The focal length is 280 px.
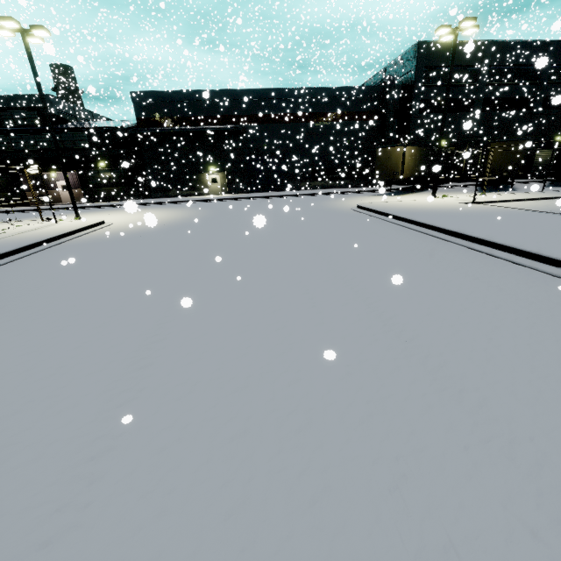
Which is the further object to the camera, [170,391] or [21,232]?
[21,232]

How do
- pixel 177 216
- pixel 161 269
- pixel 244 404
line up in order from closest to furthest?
pixel 244 404 < pixel 161 269 < pixel 177 216

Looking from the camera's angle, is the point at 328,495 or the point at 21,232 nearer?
the point at 328,495

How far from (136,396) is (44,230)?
14.9m

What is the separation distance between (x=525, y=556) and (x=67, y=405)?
13.9 ft

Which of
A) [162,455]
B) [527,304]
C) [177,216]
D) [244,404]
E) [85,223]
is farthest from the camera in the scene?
[177,216]

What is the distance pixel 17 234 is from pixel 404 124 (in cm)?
3961

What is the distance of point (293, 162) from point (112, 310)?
32.7m

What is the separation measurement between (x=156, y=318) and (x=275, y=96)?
33.8m

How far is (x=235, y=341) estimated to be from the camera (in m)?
4.27

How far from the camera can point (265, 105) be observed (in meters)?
31.8

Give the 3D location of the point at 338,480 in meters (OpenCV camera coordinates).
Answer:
(0.48, 1.64, 2.30)

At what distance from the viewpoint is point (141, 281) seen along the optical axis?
7012mm

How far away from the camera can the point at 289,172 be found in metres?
34.5

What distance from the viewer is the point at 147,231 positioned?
13.7 m

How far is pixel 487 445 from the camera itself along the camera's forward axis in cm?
252

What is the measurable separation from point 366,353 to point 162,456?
267 cm

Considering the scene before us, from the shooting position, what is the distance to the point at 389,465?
2389 mm

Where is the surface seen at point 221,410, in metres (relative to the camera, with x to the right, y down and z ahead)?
(-0.64, 1.40, 3.03)

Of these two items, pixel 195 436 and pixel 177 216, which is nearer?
pixel 195 436

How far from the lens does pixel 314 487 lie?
225cm

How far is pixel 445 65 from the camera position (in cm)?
3219

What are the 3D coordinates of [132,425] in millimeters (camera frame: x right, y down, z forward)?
(-1525, 1498, 2896)
